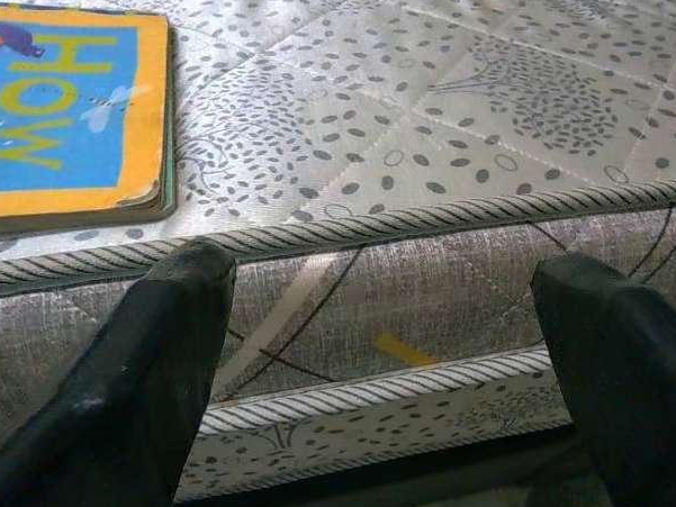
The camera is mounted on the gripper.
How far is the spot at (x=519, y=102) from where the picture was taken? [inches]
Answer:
9.4 in
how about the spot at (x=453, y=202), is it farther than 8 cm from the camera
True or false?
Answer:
true
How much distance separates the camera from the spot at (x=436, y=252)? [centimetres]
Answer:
18.1 cm
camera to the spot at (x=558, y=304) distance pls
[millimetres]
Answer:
89 mm
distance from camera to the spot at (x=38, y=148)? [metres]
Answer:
0.204 m
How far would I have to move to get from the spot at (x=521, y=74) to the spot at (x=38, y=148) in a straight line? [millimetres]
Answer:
248 mm
